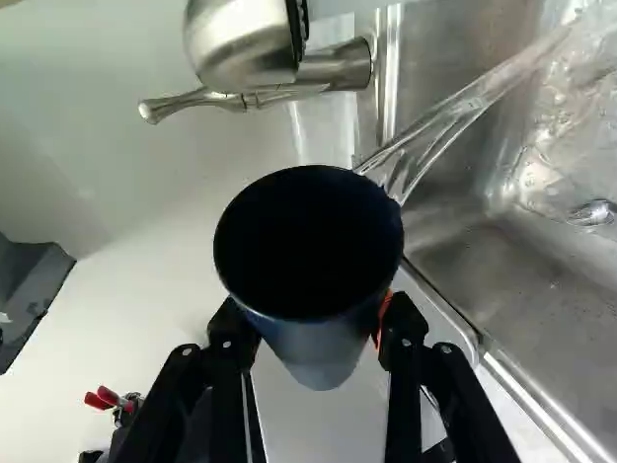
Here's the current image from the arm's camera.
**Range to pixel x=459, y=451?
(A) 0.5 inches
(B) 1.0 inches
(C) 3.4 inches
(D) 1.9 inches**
(C) 3.4 inches

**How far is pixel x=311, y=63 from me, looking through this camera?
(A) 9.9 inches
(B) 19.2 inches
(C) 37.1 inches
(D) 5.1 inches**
(A) 9.9 inches

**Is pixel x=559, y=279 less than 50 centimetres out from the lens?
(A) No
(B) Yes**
(B) Yes

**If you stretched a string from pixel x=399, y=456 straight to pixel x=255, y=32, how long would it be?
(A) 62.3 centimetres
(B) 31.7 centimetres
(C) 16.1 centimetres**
(C) 16.1 centimetres

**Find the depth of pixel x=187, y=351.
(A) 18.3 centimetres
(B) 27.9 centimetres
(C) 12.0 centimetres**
(C) 12.0 centimetres

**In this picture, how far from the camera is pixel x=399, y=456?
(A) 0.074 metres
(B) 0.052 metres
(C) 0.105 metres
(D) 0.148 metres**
(A) 0.074 metres

